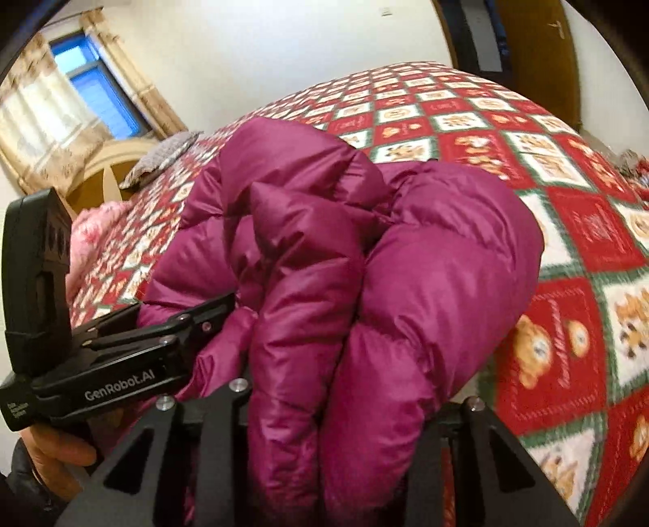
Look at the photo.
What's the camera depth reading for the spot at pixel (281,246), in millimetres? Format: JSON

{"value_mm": 90}

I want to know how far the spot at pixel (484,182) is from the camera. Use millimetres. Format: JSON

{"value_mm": 91}

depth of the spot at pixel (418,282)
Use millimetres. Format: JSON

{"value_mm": 79}

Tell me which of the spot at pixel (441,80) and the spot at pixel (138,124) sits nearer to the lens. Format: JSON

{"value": "spot at pixel (441,80)"}

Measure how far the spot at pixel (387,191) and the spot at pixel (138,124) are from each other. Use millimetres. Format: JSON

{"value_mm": 2327}

